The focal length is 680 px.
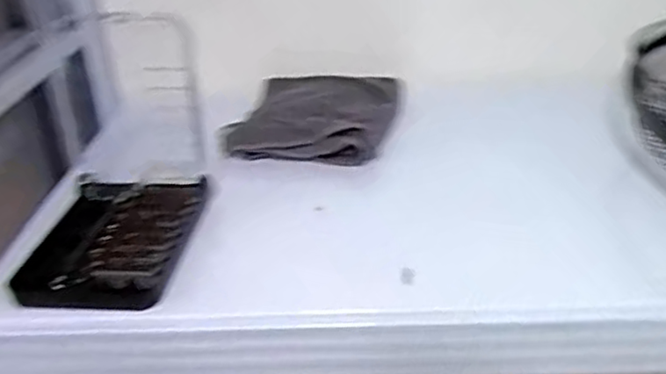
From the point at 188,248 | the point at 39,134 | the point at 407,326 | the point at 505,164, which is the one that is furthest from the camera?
the point at 39,134

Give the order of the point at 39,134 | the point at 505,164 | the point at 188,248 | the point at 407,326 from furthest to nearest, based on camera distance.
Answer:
1. the point at 39,134
2. the point at 505,164
3. the point at 188,248
4. the point at 407,326

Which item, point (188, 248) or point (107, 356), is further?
point (188, 248)

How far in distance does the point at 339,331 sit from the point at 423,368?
65 millimetres

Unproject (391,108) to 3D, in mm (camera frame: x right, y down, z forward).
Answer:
(60, -81, 700)

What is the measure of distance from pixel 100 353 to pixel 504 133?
408 millimetres

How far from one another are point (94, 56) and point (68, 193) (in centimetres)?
22.7

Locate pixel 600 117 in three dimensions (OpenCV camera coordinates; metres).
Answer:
(0.250, -0.065, 0.633)

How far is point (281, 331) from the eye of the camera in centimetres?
44.6

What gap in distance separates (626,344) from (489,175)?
21.5 centimetres

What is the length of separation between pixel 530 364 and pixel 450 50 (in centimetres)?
41.5

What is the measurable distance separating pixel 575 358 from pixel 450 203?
0.193 metres

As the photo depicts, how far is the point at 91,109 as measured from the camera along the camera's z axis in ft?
2.562

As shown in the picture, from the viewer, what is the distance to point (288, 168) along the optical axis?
2.067 feet

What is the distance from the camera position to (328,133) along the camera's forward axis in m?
0.637

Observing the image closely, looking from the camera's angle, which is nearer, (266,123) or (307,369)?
(307,369)

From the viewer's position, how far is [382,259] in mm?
583

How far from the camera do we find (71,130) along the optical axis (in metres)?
0.759

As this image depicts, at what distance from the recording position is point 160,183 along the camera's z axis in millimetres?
584

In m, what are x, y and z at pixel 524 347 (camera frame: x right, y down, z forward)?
(0.127, 0.106, 0.449)

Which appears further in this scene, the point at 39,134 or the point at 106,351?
the point at 39,134

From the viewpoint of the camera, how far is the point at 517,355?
452 millimetres

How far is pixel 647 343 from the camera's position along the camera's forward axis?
0.451 meters
